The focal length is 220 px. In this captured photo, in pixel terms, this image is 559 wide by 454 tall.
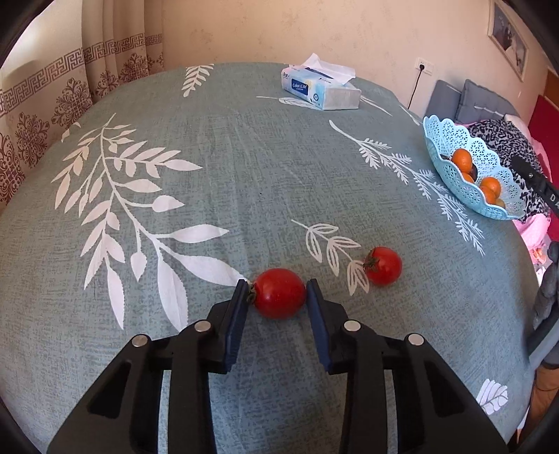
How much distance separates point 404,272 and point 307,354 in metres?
0.098

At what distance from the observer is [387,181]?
0.209m

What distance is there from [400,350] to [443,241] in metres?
0.161

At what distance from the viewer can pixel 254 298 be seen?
109 millimetres

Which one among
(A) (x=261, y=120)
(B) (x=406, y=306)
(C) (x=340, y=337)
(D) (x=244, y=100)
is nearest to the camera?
(C) (x=340, y=337)

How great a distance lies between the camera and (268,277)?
0.111m

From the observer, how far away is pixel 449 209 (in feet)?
0.658

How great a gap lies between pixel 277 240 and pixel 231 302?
0.067 m

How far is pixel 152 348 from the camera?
62mm

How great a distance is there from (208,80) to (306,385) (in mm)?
479

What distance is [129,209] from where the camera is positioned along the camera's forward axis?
0.499 feet

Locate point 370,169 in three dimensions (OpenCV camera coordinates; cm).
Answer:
(10.4, -6.8, 21.7)

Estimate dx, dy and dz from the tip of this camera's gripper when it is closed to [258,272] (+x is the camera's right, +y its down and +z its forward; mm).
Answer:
(-12, -8, 4)

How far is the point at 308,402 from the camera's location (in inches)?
3.39

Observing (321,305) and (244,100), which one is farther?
(244,100)

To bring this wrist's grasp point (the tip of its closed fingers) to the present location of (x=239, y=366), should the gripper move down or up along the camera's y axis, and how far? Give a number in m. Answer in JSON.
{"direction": "down", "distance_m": 0.037}

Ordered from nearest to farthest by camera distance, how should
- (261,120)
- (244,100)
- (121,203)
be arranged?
1. (121,203)
2. (261,120)
3. (244,100)

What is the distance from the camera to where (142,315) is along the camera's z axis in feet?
0.344

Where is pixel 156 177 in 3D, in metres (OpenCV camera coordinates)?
(-0.114, -0.050, 0.177)

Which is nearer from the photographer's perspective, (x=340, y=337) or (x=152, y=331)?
(x=340, y=337)

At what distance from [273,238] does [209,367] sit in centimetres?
10.1

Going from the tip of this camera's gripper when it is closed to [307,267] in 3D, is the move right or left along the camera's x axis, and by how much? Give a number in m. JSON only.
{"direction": "right", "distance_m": 0.020}

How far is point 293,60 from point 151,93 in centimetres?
87.6

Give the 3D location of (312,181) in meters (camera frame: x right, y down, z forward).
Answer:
(0.033, -0.046, 0.194)

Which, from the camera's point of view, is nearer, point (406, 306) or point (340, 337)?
point (340, 337)

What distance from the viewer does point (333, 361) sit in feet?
0.207

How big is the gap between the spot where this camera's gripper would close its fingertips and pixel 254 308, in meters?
0.020
